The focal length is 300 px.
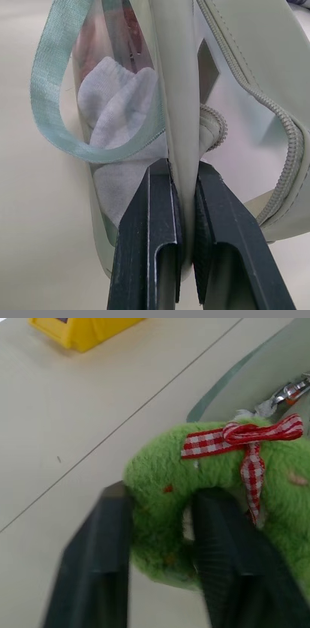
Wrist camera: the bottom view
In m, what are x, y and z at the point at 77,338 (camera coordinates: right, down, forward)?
(-0.104, -0.182, 0.389)

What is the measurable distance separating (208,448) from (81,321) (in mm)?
367

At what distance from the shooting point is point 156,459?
0.09 metres

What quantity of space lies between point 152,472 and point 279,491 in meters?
0.04

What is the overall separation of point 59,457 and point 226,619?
258 mm

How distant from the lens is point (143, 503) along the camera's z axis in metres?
0.09

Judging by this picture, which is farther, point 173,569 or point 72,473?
point 72,473

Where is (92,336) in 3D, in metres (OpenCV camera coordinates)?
(-0.088, -0.190, 0.404)

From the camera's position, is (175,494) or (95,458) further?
(95,458)

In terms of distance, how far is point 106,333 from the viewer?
0.42 meters

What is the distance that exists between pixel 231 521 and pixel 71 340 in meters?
0.39

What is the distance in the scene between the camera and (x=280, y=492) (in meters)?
0.08

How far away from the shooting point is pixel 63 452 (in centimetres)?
29.9

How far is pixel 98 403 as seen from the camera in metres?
0.34

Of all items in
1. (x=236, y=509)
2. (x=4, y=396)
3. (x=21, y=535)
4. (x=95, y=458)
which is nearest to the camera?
(x=236, y=509)

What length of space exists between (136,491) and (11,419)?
309 millimetres

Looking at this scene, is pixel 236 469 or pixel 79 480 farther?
pixel 79 480

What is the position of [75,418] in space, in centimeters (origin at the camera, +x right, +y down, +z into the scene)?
(-8.9, -6.2, 32.8)

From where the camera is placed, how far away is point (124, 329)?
43.6cm

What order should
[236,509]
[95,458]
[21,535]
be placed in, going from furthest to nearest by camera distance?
[95,458] → [21,535] → [236,509]

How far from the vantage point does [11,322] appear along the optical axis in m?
0.50

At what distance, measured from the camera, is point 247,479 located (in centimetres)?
8.5

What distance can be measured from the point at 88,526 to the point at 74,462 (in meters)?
0.23
